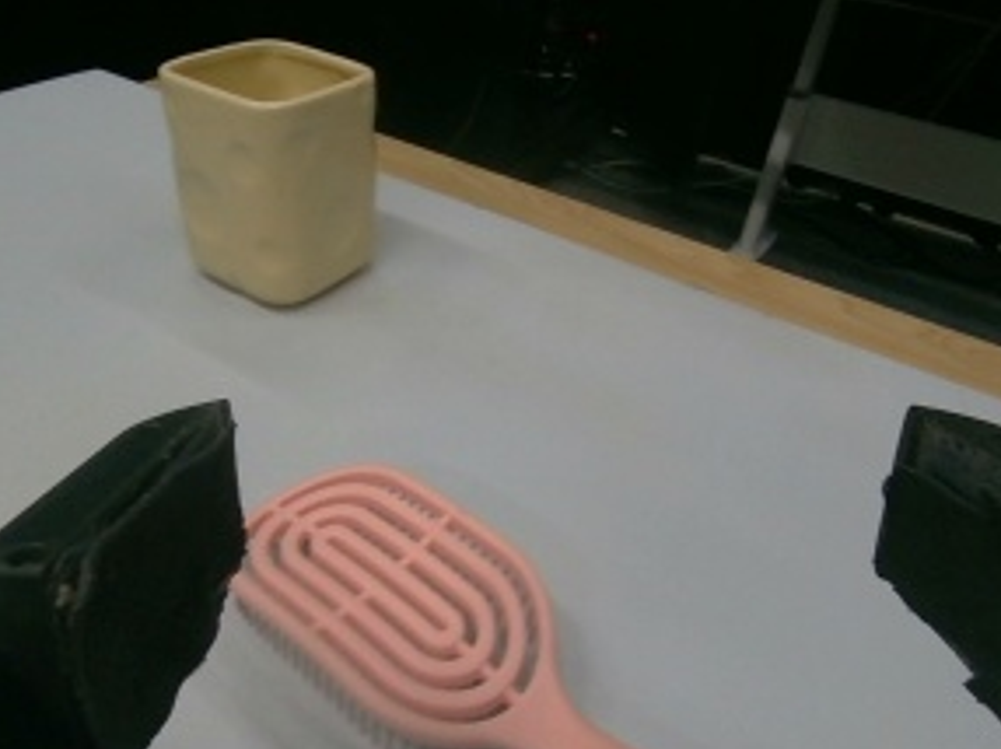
Query: Before I do anything, I need to know how wide the cup at (257,78) is. Answer in m.
Result: 0.097
Query: What's the distance from my viewpoint to the cup at (257,78) (m)?
Result: 0.401
Query: I'm curious how long the cup at (257,78) is. Answer in m.
Result: 0.137
Query: Could you tell me how far apart the brush at (383,582) and the cup at (257,78) really are (m)?
Result: 0.291
